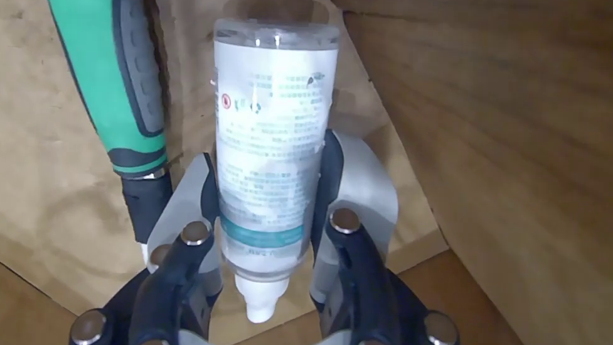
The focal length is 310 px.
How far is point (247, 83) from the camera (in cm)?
8.4
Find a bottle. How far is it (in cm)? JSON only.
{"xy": [275, 73], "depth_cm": 8.2}
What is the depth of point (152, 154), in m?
0.116
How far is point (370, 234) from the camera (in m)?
0.089
